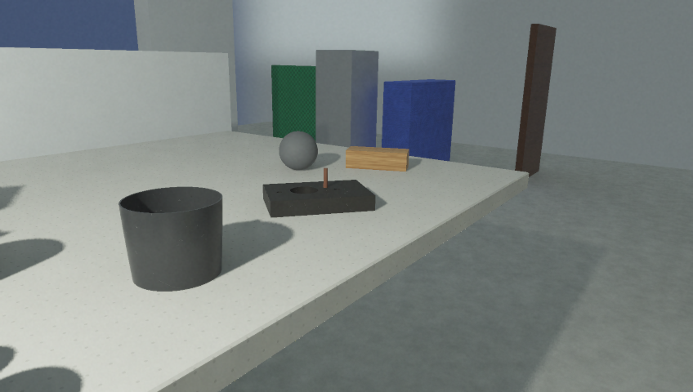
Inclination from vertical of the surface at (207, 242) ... 4 deg
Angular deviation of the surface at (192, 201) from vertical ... 3 deg
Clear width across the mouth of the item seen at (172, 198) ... 8.1 cm
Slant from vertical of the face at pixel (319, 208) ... 0 deg
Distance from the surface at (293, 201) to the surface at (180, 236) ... 21.6 cm
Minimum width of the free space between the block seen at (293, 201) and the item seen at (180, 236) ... 10.2 cm
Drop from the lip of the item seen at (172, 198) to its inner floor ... 6.5 cm
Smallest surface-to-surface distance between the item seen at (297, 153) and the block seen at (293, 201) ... 13.8 cm
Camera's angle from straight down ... 74 deg
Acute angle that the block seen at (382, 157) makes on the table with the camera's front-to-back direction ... 78 deg
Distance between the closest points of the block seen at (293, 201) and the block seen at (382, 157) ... 16.3 cm
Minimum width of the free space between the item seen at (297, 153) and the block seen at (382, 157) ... 5.0 cm
